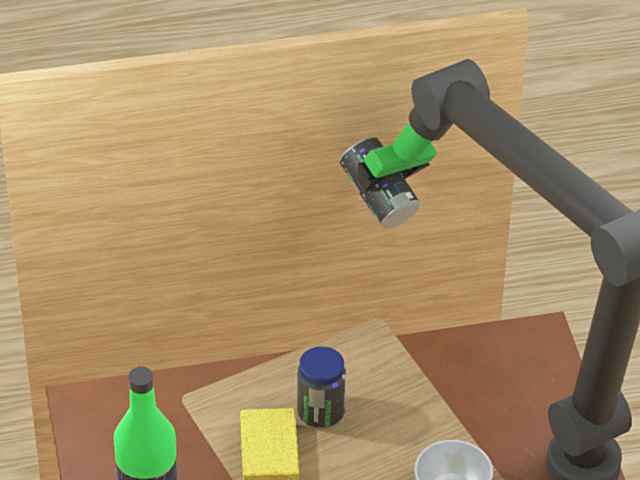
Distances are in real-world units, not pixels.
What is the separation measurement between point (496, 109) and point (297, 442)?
1.701 ft

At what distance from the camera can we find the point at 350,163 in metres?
3.525

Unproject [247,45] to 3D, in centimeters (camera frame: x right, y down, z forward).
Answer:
(-10.1, -27.1, 344.4)

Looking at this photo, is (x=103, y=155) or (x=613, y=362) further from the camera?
(x=103, y=155)

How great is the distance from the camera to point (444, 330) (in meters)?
3.458

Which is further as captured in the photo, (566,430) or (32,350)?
(32,350)

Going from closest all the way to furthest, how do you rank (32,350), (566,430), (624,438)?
(566,430)
(32,350)
(624,438)

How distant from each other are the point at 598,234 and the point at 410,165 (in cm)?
61.6

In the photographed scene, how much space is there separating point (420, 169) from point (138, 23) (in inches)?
59.13

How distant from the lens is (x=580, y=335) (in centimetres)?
434.4

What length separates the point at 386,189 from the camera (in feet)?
11.479

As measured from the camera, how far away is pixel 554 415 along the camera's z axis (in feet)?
10.528

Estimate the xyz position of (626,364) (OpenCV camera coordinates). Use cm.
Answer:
(38.3, 15.6, 309.1)

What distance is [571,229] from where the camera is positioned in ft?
14.848

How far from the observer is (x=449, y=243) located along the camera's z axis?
379.6 cm

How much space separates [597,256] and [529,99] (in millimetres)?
1853

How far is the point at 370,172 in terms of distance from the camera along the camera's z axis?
11.368ft
